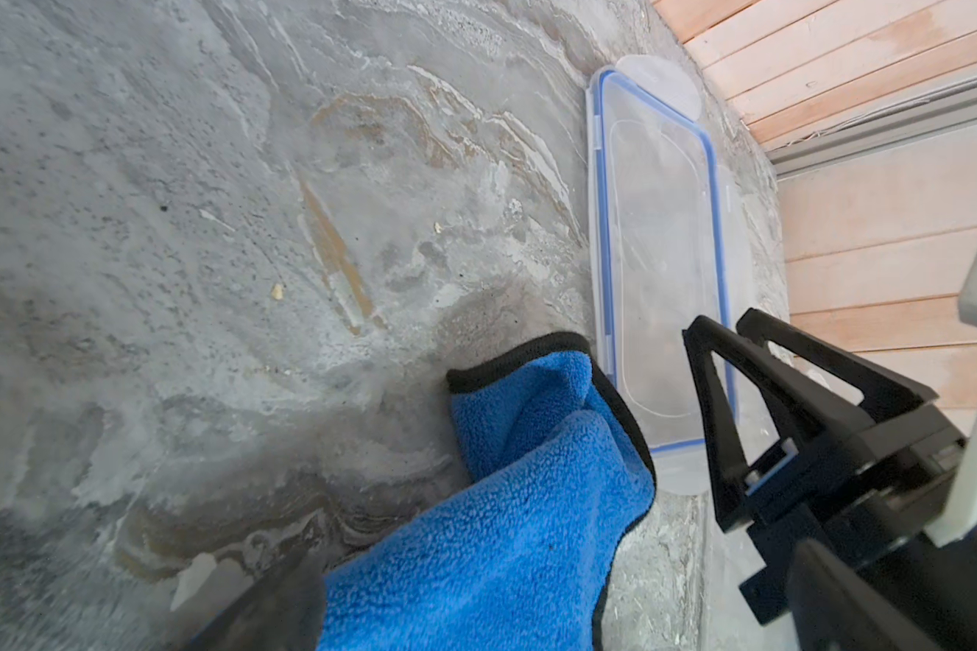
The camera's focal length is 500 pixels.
- Straight-line distance, gripper fingertips to the blue cloth at (489, 562)?
- About 5.7 centimetres
